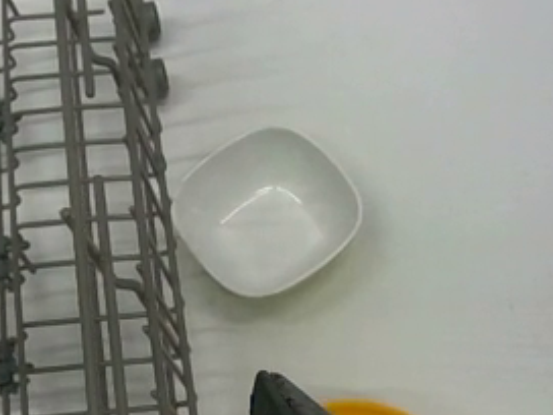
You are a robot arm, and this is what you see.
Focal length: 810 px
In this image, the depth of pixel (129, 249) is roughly 20.4 inches.
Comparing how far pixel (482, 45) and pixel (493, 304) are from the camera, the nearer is pixel (493, 304).
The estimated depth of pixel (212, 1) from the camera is 24.7 inches.
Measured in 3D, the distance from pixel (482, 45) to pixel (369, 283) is 7.5 inches.
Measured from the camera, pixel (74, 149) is 12.3 inches away.
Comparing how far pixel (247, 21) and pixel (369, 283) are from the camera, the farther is pixel (247, 21).
